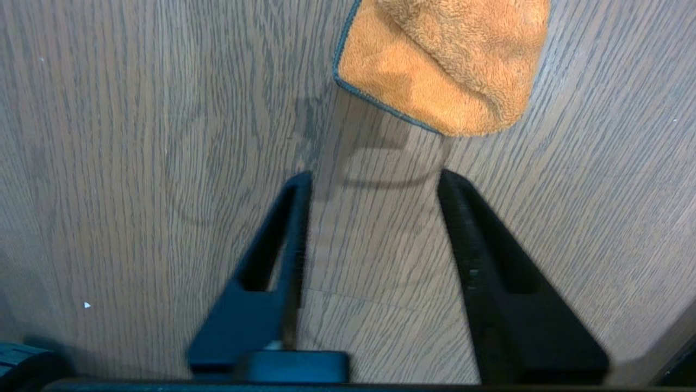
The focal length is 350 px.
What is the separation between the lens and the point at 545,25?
0.687ft

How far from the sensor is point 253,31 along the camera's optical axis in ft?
0.797

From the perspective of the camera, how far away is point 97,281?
0.356 metres

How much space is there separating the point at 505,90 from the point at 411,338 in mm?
262

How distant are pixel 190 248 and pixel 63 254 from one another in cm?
13.4

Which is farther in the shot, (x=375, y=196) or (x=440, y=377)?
(x=440, y=377)

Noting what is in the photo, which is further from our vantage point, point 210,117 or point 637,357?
point 637,357

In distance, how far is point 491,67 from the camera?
0.686 feet

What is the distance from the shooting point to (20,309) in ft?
1.258

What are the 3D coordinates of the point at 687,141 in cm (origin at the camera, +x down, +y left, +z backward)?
(-4.0, -25.7, -25.7)

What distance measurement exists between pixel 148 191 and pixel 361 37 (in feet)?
0.728

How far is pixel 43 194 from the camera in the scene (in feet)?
1.030

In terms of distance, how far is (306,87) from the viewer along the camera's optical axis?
25.8cm

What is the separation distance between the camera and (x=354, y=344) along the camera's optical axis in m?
0.371

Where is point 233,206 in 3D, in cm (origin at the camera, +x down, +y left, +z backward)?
(0.9, 9.9, -30.5)

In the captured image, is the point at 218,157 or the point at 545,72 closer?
the point at 545,72

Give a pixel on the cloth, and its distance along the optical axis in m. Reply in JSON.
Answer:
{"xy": [441, 60], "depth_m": 0.217}

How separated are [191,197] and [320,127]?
0.436 ft
